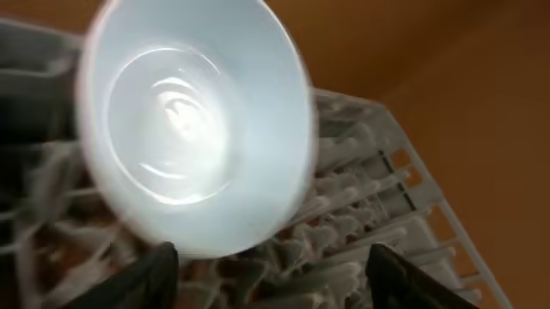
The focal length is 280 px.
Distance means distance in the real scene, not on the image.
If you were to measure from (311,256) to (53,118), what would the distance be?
9.98 inches

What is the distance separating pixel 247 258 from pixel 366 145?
280mm

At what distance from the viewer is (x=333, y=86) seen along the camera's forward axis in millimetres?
481

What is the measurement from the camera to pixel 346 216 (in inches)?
13.85

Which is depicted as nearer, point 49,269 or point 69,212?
point 49,269

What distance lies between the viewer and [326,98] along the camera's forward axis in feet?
1.050

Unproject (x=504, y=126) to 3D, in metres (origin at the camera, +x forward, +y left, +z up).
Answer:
(0.471, -0.396, 0.046)

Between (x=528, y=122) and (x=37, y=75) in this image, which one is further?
(x=528, y=122)

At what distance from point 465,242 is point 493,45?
1.153 ft

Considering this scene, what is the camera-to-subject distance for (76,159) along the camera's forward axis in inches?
7.32

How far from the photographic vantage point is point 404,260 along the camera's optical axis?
0.078 meters

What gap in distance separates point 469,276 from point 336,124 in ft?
0.911

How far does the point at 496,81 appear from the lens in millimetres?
481

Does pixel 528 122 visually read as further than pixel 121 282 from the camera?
Yes

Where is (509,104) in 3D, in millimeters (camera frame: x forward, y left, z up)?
(468, -402, 84)

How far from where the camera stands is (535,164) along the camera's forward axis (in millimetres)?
443

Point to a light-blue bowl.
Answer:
(198,129)

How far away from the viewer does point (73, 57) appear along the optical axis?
141 mm
